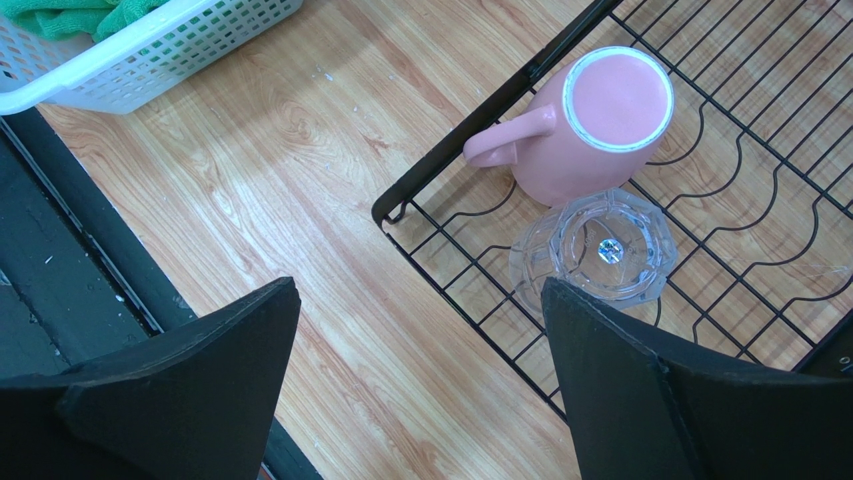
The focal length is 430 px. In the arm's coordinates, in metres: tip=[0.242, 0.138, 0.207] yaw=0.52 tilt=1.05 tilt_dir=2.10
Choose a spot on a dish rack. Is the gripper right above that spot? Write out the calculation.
Dish rack: pixel (744, 179)
Going straight down, the gripper lands at: (425, 300)
Gap right in the image ≈ 0.255 m
Gap up in the image ≈ 0.094 m
Image right, in the arm's axes = (cos(yaw), sin(yaw)) = (cos(0.52), sin(0.52)) = (0.868, 0.497)
Image up, in the arm's axes = (-sin(yaw), cos(yaw)) = (-0.497, 0.868)
Move = gap right · image right + gap up · image up = 0.255 · (0.868, 0.497) + 0.094 · (-0.497, 0.868) = (0.175, 0.208) m
Goal = tip + move = (0.242, 0.138) + (0.175, 0.208) = (0.417, 0.346) m
Length of the move = √(0.175² + 0.208²) = 0.272 m
Lined up (within 0.02 m)? 0.272 ≥ 0.02, so no
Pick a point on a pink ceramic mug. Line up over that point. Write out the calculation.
Pink ceramic mug: pixel (584, 135)
Going straight down, the gripper lands at: (425, 300)
Gap right in the image ≈ 0.084 m
Gap up in the image ≈ 0.081 m
Image right, in the arm's axes = (cos(yaw), sin(yaw)) = (cos(0.52), sin(0.52)) = (0.868, 0.497)
Image up, in the arm's axes = (-sin(yaw), cos(yaw)) = (-0.497, 0.868)
Move = gap right · image right + gap up · image up = 0.084 · (0.868, 0.497) + 0.081 · (-0.497, 0.868) = (0.033, 0.112) m
Goal = tip + move = (0.242, 0.138) + (0.033, 0.112) = (0.275, 0.250) m
Length of the move = √(0.033² + 0.112²) = 0.117 m
Lined up already (within 0.02 m)? 0.117 ≥ 0.02, so no
